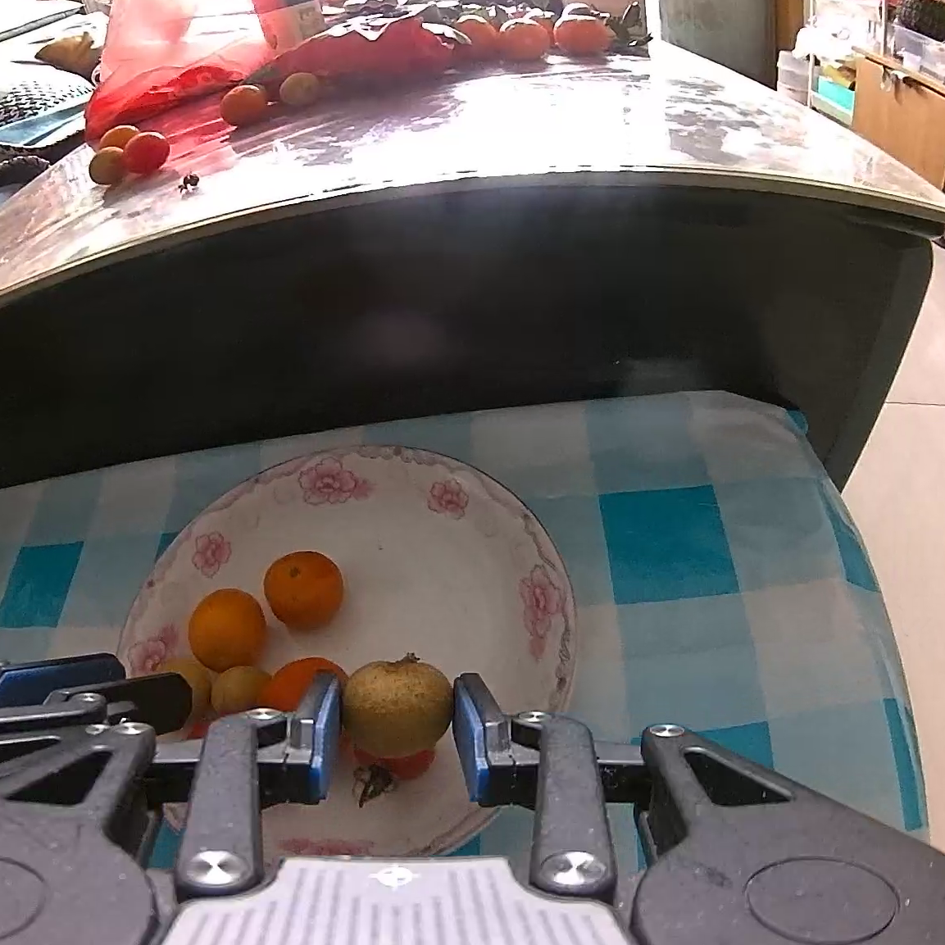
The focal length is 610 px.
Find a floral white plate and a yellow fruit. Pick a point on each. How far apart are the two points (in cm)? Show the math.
Floral white plate: at (452, 570), depth: about 25.3 cm
Yellow fruit: at (397, 706), depth: about 13.2 cm
Difference in the image plane: about 3.5 cm
Depth difference = 25.3 - 13.2 = 12.1 cm
Straight-line distance = sqrt(difference in the image plane^2 + depth difference^2) = sqrt(3.5^2 + 12.1^2) = 12.6 cm
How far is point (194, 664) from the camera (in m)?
0.24
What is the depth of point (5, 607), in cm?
31.1
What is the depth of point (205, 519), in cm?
27.0
